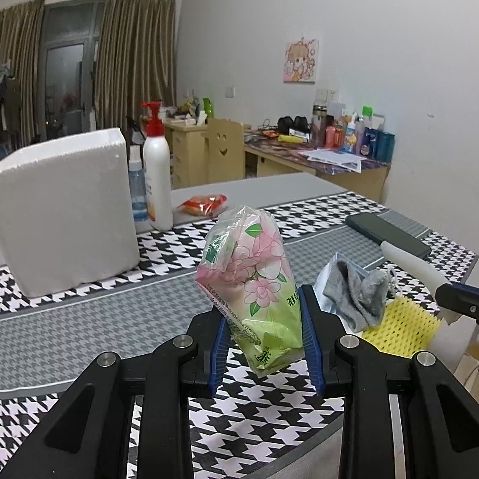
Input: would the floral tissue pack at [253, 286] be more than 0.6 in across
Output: yes
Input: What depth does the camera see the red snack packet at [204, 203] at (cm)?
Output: Approximately 44.9 cm.
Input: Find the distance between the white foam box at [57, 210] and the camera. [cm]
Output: I'd estimate 20.5 cm.
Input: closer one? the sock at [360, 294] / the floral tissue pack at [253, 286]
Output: The floral tissue pack, I think.
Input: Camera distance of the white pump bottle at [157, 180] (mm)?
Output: 358 mm.
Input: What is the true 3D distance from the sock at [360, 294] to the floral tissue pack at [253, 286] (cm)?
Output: They're about 16.7 cm apart.
